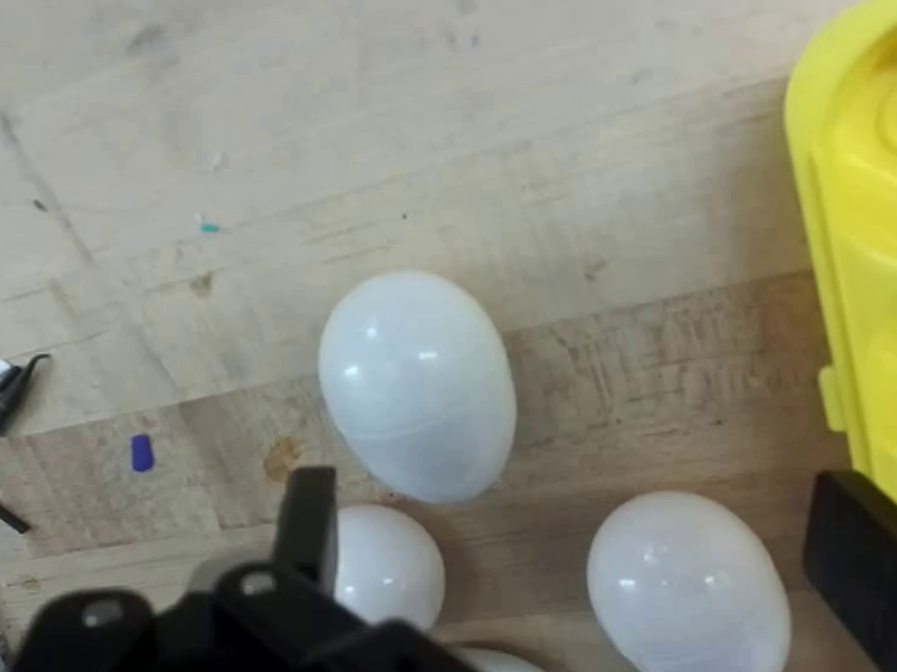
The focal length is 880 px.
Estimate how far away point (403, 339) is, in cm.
19.8
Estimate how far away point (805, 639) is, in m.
0.252
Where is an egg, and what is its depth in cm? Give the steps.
Position in the image: (413, 365)
Opposite edges: (389, 274), (446, 502)
Apparent span = sqrt((446 - 389)^2 + (502 - 274)^2) = 235 px
Physical span ≈ 5.7 cm
Depth = focal length * physical span / apparent span = 880 * 5.7 / 235 = 21.3 cm
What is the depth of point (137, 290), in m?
0.251
